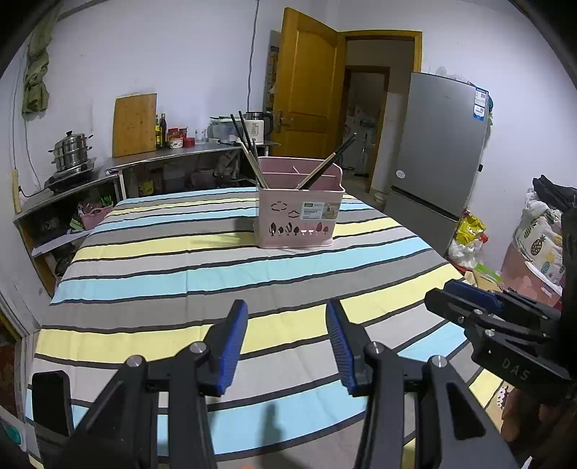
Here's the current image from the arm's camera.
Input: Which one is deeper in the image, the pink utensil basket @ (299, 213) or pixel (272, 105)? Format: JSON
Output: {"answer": "pixel (272, 105)"}
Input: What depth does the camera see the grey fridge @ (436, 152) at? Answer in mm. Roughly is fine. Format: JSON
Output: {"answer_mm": 932}
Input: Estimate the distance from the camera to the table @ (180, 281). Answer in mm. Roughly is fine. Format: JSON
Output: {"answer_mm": 289}
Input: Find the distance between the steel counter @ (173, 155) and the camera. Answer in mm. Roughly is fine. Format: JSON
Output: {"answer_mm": 1059}
